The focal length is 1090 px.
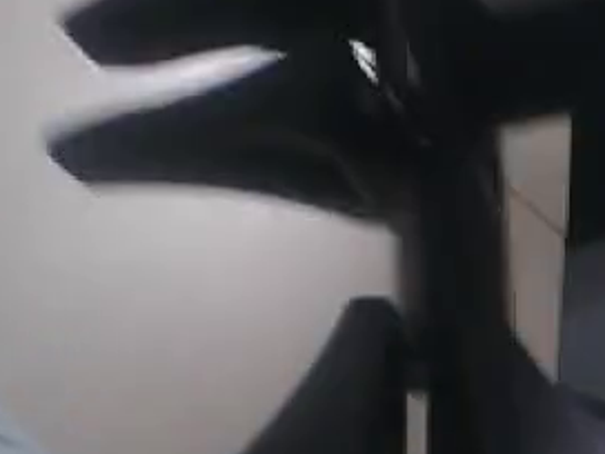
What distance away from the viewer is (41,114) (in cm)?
52.9

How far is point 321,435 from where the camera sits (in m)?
0.087

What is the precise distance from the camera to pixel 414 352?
11.2 cm

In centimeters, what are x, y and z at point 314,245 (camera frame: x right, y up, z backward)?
(0.7, -1.0, -60.0)

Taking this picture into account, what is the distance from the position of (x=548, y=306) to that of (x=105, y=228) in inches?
13.18

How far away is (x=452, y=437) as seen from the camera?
9.6 cm

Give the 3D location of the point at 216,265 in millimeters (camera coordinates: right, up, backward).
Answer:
(-41, -18, -538)

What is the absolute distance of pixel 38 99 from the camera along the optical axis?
0.537 metres

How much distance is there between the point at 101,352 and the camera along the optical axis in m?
0.460

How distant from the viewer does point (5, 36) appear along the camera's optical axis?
1.805 feet

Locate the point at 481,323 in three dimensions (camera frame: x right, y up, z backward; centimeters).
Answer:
(1.8, -1.0, -10.7)

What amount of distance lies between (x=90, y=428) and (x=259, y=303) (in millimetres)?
128

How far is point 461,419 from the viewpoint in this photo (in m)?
0.092

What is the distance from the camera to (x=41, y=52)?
55.9 centimetres

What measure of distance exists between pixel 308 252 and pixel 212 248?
66 mm
